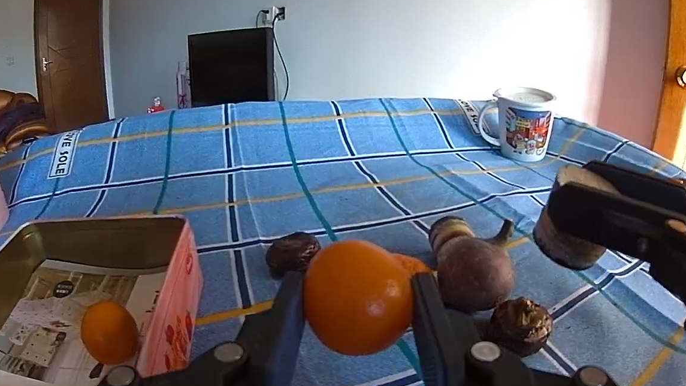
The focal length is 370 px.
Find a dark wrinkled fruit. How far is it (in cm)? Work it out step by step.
Location: (292, 252)
Edge pixels: (267, 263), (319, 245)
Size in the image = sqrt((319 - 267)**2 + (263 - 245)**2) = 55 px
Actual size ~ 3.8 cm
Distance from the camera = focal length * actual size / size in the image = 370 * 3.8 / 55 = 25.6 cm
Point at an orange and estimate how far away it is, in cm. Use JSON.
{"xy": [359, 300], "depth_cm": 10.2}
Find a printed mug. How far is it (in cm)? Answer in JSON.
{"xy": [525, 111], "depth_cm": 46.7}
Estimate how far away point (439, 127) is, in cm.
54.2
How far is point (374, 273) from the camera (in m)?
0.11
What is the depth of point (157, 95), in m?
2.74
